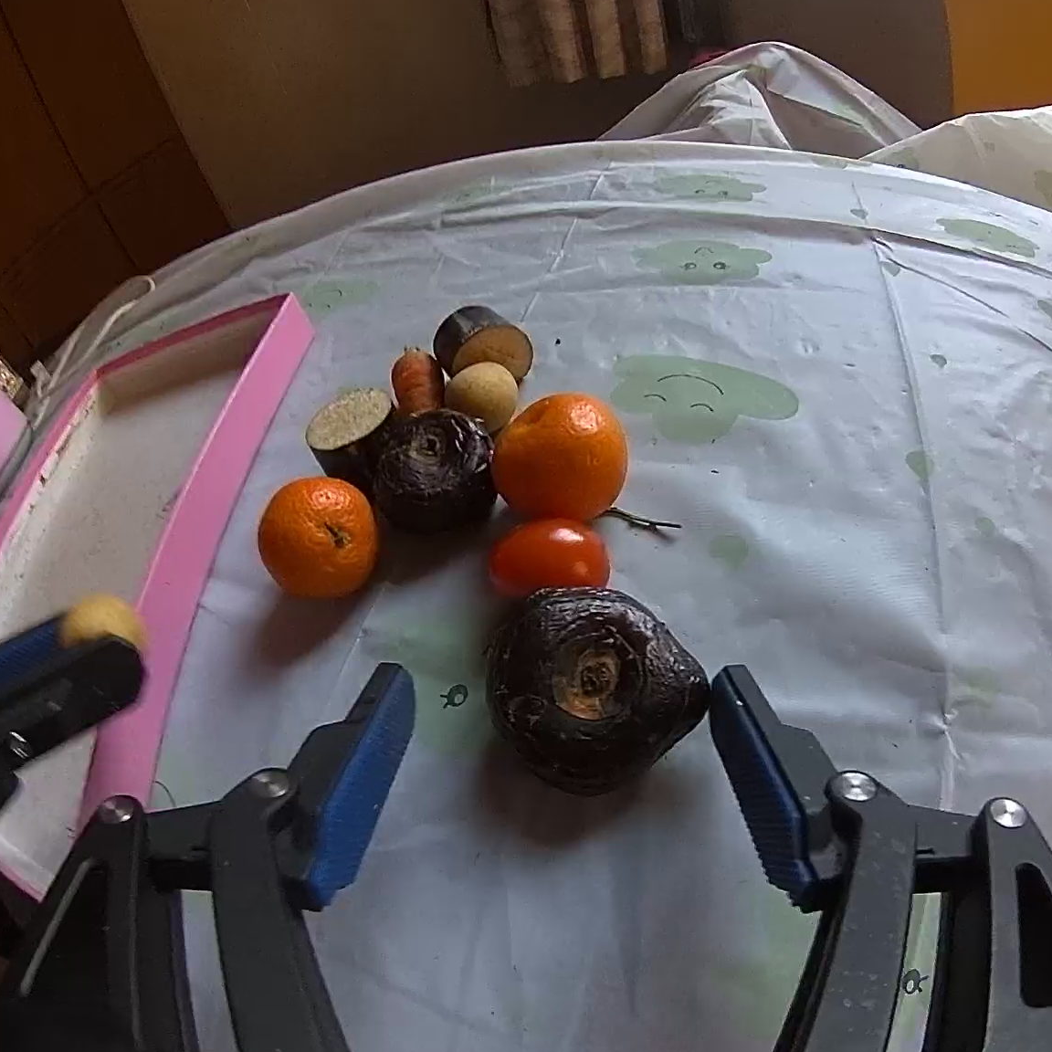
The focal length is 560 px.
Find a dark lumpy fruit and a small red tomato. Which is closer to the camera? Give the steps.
Dark lumpy fruit: pixel (592, 684), depth ≈ 11.8 cm
Small red tomato: pixel (552, 552), depth ≈ 14.2 cm
Comparison: 11.8 < 14.2
Answer: dark lumpy fruit
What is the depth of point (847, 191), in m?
0.275
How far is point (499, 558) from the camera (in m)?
0.148
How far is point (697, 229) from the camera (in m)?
0.265
